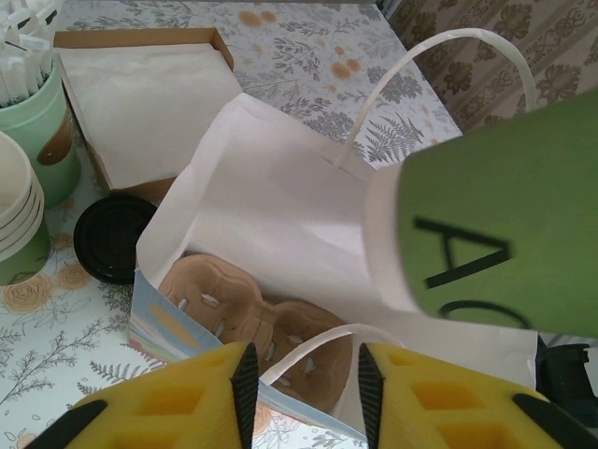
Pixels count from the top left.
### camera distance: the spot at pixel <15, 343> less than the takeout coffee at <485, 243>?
No.

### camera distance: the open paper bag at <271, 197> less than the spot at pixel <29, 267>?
Yes.

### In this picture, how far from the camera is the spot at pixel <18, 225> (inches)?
9.8 in.

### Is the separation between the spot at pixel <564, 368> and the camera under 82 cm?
Yes.

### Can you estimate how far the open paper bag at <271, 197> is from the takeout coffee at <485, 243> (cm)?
18.0 cm.

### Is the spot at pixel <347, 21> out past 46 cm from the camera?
Yes.

